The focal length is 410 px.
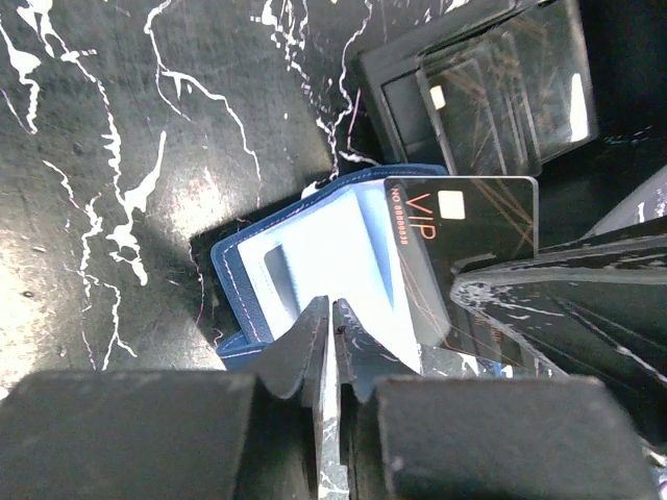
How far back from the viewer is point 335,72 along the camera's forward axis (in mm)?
202

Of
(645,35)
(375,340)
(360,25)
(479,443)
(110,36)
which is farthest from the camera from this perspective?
(645,35)

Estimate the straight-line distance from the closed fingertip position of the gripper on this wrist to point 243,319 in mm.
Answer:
49

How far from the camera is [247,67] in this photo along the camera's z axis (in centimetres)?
18.1

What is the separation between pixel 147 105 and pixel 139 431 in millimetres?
165

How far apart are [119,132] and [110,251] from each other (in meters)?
0.05

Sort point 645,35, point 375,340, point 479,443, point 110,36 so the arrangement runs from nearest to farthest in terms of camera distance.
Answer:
point 479,443, point 375,340, point 110,36, point 645,35

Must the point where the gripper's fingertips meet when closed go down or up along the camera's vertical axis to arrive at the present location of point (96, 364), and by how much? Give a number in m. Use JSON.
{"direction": "down", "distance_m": 0.027}

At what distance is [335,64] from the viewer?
20.1 cm

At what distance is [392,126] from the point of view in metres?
0.18

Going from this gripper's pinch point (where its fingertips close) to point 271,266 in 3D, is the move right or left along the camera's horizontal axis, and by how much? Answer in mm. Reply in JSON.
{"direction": "left", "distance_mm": 23}

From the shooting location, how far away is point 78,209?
158 mm

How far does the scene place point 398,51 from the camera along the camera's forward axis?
167 mm

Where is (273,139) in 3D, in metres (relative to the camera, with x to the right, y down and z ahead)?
(-0.029, -0.054, 0.191)

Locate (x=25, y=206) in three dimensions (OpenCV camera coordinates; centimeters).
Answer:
(-11.6, -1.8, 15.0)

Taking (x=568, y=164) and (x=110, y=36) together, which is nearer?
(x=110, y=36)

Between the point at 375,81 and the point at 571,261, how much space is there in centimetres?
10.8

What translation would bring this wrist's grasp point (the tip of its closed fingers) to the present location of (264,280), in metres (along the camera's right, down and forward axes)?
(-0.026, -0.009, 0.011)

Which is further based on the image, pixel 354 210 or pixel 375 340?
pixel 354 210

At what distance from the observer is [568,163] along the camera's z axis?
25.7 cm

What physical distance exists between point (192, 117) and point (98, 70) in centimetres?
3.7

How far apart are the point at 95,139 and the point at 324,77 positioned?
107 mm

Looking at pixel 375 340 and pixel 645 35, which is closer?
pixel 375 340

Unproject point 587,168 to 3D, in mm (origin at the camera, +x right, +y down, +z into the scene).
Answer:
(152, -52, 242)

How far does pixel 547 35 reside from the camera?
0.24m

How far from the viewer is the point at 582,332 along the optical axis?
130 mm

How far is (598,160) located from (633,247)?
6.07 inches
